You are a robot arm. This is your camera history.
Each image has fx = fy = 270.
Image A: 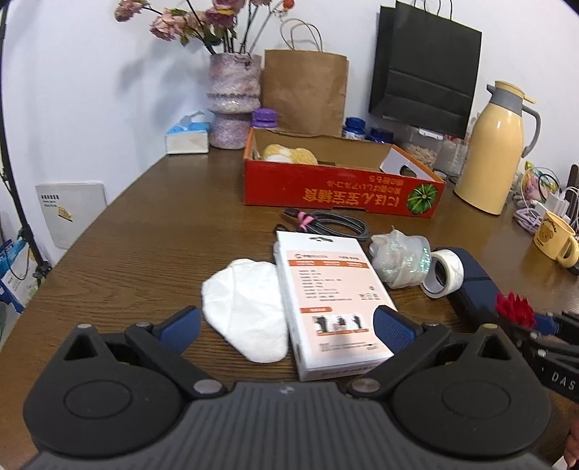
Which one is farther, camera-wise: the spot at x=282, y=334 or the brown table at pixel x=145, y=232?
The brown table at pixel x=145, y=232
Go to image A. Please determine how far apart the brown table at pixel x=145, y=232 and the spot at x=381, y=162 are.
Approx. 0.531 m
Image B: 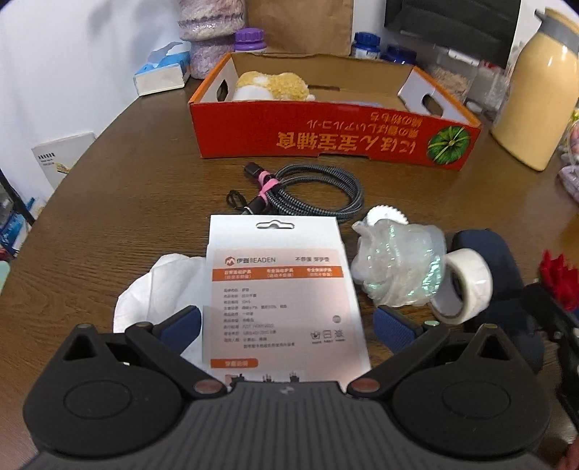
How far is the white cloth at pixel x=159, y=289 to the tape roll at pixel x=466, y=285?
Approx. 0.208 m
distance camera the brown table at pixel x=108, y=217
Approx. 0.240 m
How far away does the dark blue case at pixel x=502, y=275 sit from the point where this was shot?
Approx. 0.172 m
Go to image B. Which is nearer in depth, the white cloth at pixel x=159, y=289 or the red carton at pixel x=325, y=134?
The white cloth
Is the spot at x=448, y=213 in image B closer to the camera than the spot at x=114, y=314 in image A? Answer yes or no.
No
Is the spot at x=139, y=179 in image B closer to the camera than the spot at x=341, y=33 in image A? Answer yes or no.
Yes
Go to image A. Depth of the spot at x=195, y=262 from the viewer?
Approx. 0.285 m
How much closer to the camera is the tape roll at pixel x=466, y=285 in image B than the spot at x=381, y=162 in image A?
0.463 m
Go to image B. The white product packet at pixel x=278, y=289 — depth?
Approx. 0.164 m
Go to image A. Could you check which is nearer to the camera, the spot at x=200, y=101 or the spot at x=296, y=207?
The spot at x=296, y=207
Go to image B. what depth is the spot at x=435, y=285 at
Approx. 0.147 m
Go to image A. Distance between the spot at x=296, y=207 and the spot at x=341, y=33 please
Approx. 0.541 m
